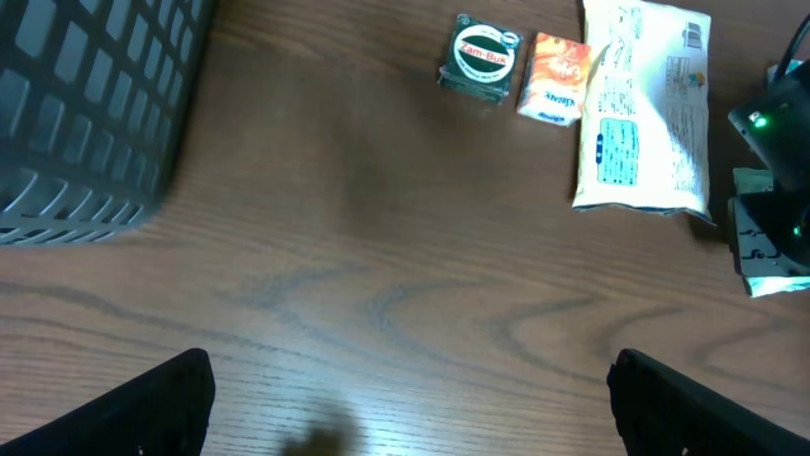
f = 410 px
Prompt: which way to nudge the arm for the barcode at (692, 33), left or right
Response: Right

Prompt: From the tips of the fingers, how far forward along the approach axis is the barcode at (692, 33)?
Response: ~349 mm

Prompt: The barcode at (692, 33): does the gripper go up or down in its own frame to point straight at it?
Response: Up

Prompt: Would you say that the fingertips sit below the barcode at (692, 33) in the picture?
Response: Yes

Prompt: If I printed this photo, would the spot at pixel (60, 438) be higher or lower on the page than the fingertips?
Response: Lower

